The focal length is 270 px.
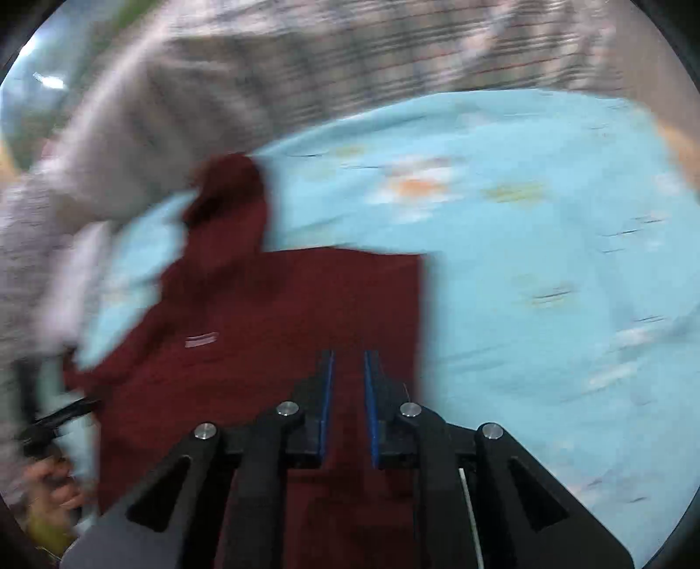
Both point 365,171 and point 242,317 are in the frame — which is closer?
point 242,317

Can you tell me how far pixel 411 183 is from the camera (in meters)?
0.27

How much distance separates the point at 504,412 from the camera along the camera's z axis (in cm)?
12.7

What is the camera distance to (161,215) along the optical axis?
439 mm

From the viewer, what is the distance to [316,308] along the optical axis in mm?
230

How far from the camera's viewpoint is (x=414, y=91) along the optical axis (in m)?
0.32

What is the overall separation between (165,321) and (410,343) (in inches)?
11.10

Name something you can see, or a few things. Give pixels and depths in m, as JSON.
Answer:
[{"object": "hoodie", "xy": [270, 331], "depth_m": 0.235}]

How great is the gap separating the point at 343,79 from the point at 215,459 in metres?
0.44

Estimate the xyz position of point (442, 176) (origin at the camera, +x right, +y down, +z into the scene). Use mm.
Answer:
(104, -122, 261)

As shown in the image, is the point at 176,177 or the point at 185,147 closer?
the point at 185,147

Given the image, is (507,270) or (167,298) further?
(167,298)

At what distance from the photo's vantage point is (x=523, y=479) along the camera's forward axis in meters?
0.05

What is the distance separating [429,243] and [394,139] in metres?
0.18

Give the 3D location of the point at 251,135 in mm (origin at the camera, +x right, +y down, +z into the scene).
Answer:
(-157, -250, 370)

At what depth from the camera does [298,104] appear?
340mm

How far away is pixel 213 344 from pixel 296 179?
9.46 inches

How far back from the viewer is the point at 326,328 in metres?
0.21
